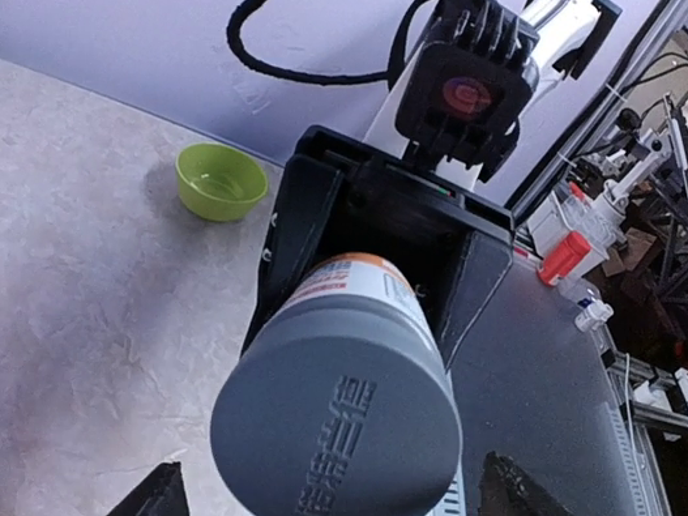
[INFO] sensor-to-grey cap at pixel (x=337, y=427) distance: 3 inches.
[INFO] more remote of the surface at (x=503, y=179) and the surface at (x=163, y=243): The surface at (x=503, y=179).
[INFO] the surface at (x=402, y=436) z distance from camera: 3 inches.
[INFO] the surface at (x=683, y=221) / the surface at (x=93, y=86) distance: 156 inches.
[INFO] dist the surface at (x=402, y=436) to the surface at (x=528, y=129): 29 inches.
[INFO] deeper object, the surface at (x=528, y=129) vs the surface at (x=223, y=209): The surface at (x=528, y=129).
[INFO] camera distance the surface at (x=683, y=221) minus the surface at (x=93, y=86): 93 inches.
